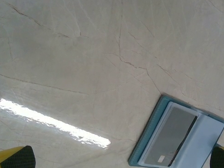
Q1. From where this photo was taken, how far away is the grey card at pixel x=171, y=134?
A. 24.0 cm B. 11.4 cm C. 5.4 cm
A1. A.

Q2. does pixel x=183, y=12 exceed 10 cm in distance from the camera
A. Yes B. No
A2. A.

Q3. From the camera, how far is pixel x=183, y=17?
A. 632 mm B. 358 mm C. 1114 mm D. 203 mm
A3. D.

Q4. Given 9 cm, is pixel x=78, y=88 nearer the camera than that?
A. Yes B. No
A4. B.

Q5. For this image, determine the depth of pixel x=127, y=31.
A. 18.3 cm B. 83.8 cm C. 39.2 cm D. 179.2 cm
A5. A.

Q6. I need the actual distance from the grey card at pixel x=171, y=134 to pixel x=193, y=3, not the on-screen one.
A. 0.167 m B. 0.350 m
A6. A.

